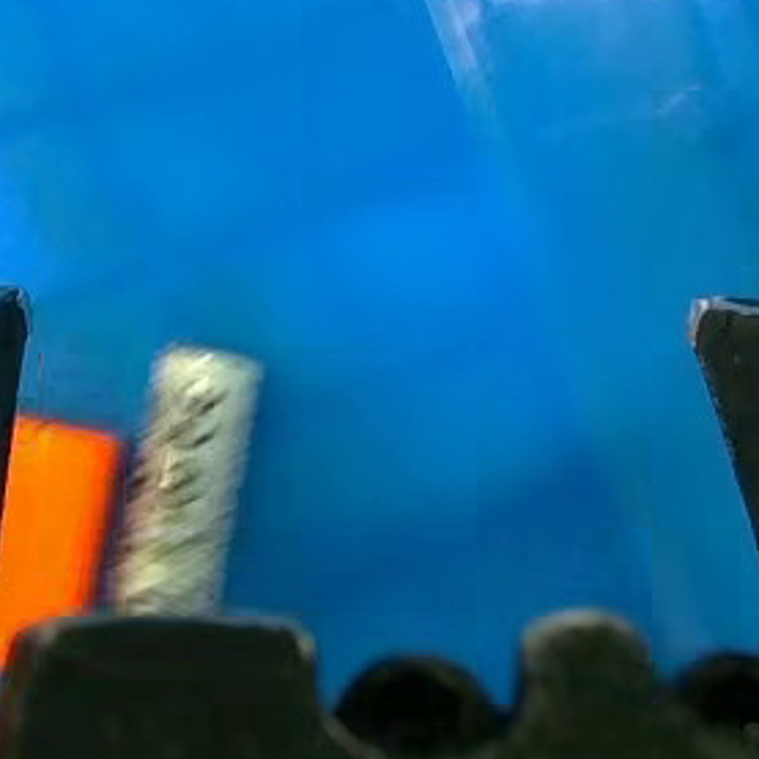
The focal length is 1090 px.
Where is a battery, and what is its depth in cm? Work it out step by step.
Pixel: (187, 475)
Opposite edges: (129, 475), (237, 495)
Apparent span = sqrt((237 - 129)^2 + (495 - 475)^2) = 110 px
Real span: about 1.4 cm
Depth = focal length * real span / apparent span = 1090 * 1.4 / 110 = 13.9 cm
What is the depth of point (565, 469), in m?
0.15
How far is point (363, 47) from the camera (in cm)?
15.2
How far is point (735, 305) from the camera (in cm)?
10.2
